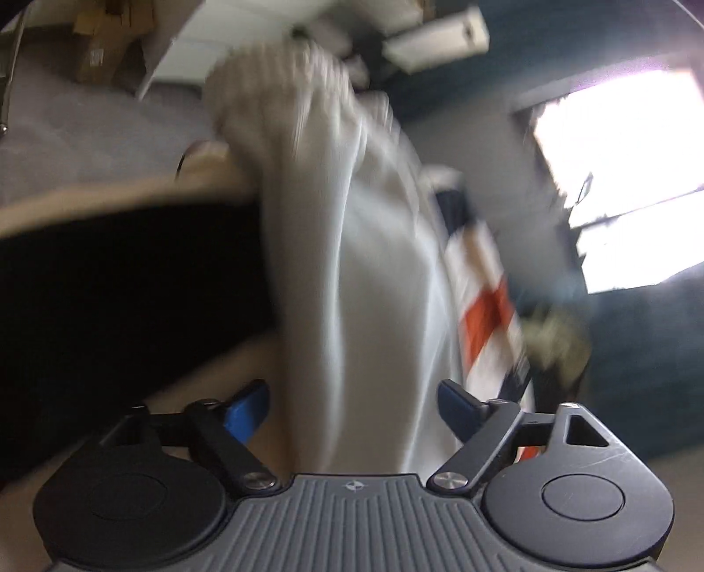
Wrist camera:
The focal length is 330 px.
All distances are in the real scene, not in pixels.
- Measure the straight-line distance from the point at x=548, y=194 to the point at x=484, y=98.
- 59 cm
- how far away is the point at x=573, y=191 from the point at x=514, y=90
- 60 cm
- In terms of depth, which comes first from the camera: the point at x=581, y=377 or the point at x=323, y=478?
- the point at x=323, y=478
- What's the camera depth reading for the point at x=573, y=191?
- 130 cm
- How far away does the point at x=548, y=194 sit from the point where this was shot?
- 136 cm
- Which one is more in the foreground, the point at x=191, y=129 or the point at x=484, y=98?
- the point at x=191, y=129
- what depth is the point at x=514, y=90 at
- 124 cm
